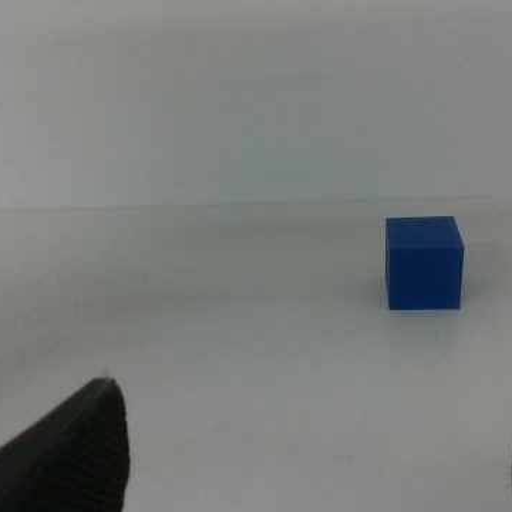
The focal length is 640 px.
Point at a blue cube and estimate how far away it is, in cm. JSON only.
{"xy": [424, 246], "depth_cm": 43.0}
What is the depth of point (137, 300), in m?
0.49
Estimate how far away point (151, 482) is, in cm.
33.1
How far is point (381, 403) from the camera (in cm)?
37.4
